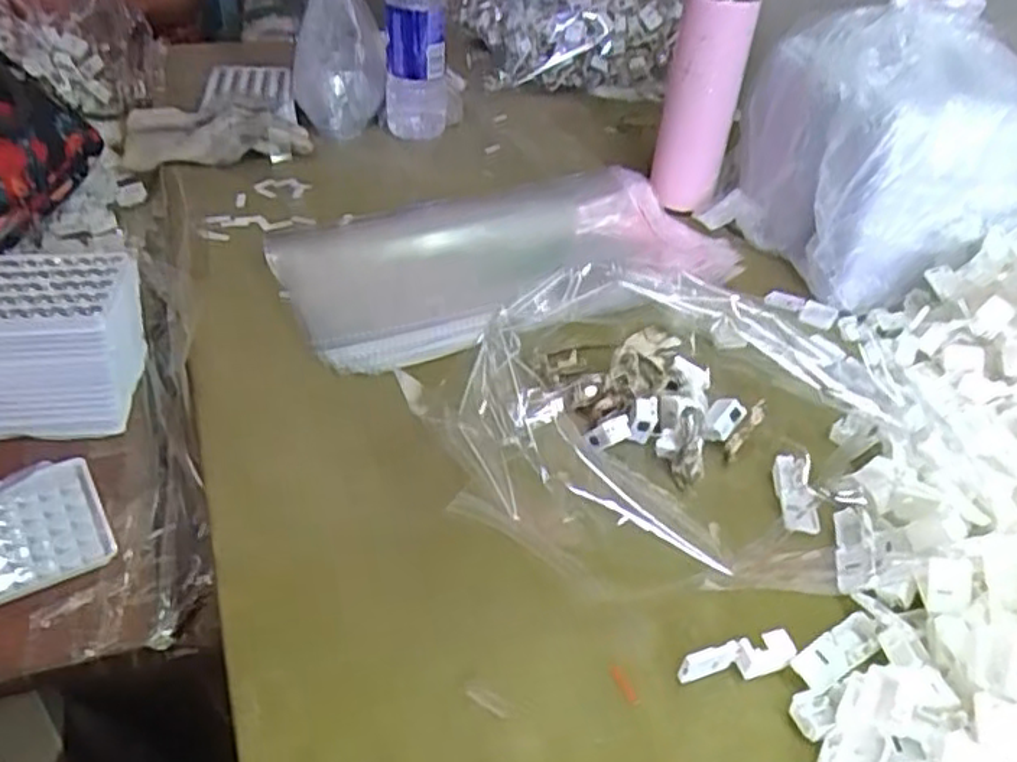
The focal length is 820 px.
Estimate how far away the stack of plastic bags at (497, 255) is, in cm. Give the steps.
Edges: (303, 326), (729, 243)
Actual size ≈ 35.0 cm
Size in the image = √((729 - 303)² + (326 - 243)²) = 434 px
Depth = focal length × actual size / size in the image = 820 × 35.0 / 434 = 66.1 cm
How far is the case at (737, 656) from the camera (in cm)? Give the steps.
Edges: (676, 676), (796, 647)
Actual size ≈ 5.8 cm
Size in the image = √((796 - 676)² + (676 - 647)²) = 123 px
Depth = focal length × actual size / size in the image = 820 × 5.8 / 123 = 38.7 cm
